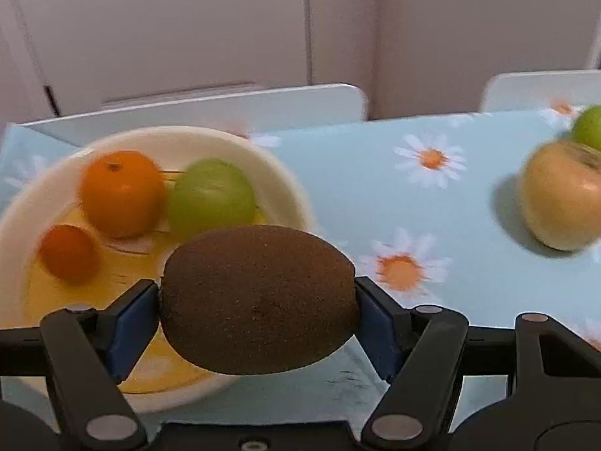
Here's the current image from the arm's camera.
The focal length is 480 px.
If y increases upward from the bottom of the image, is the y of the green fruit @ (x=212, y=197) minus the y of the brown kiwi negative or positive?
positive
Sweeping upward from the bottom border of the picture, would the green fruit @ (x=212, y=197) be reached after the brown kiwi?
yes
If the camera faces along -z, as in OpenGL, which would have the larger z coordinate, the green fruit @ (x=212, y=197) or the brown kiwi?
the brown kiwi
